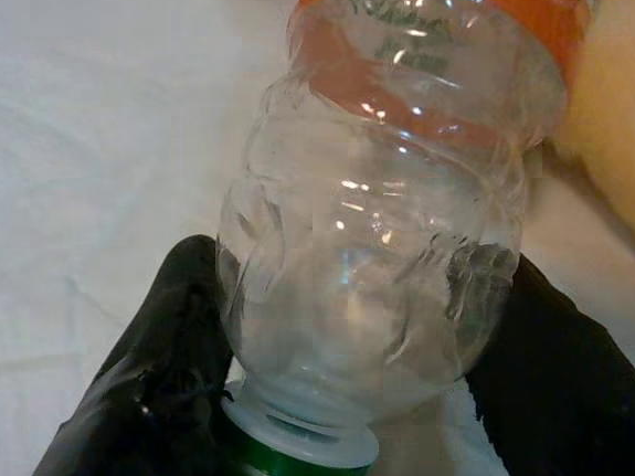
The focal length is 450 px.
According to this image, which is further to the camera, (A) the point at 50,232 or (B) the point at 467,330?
(A) the point at 50,232

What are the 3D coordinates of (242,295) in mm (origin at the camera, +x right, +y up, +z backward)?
(-12, -9, -72)

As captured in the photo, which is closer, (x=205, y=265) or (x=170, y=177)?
(x=205, y=265)

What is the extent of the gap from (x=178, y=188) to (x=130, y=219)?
1.8 centimetres

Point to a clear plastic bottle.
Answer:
(384, 243)

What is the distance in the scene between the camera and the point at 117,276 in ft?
0.448

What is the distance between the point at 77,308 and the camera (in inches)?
5.22

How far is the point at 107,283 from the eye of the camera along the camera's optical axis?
0.445 ft

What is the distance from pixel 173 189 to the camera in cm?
15.1

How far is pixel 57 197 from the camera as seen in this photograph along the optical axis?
6.12 inches

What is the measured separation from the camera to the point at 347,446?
73 millimetres

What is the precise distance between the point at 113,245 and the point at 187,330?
0.089 m

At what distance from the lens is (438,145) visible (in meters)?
0.069

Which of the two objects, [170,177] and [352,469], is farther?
[170,177]

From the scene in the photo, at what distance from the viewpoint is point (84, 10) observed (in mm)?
209

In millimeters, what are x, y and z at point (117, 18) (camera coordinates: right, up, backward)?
(-92, 101, -202)

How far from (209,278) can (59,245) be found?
0.318ft

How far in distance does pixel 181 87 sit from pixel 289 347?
0.458 feet
